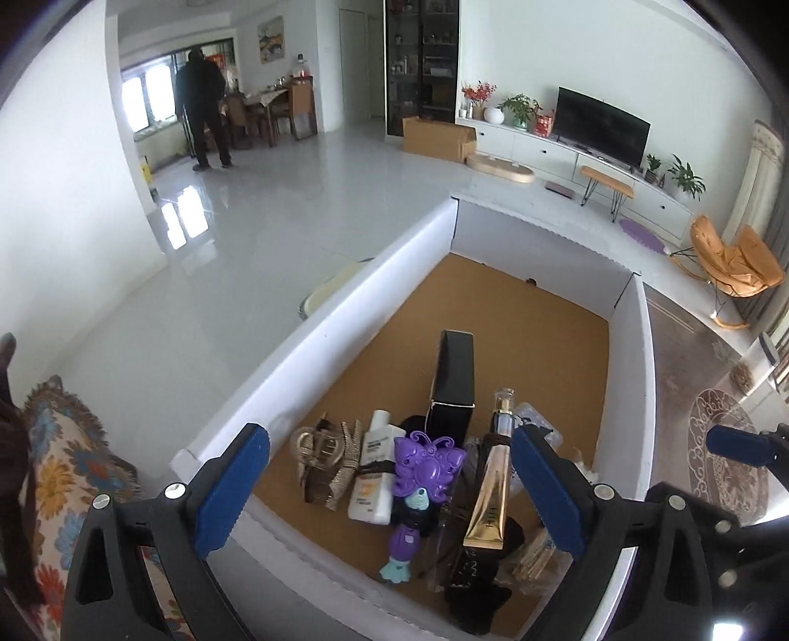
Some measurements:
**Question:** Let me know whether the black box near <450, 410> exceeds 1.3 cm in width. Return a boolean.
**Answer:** true

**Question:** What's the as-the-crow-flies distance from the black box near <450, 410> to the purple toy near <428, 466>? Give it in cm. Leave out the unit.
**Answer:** 4.1

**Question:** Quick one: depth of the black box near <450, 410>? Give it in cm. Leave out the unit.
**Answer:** 19.9

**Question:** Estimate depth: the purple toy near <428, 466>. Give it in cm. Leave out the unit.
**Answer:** 18.1

